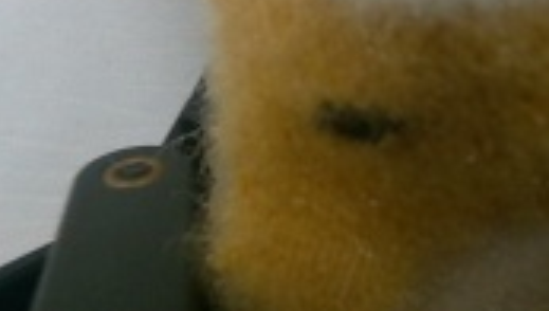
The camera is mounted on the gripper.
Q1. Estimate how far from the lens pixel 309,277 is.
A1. Roughly 0.064 metres from the viewpoint.

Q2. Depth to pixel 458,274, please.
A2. About 0.063 metres.

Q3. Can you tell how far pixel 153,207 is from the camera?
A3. Its depth is about 0.079 metres.

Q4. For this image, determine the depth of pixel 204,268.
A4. The depth is 0.071 metres.

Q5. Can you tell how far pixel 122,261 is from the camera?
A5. Maybe 0.072 metres.

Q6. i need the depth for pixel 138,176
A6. That's 0.085 metres.

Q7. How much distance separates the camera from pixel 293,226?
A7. 0.064 metres or so.

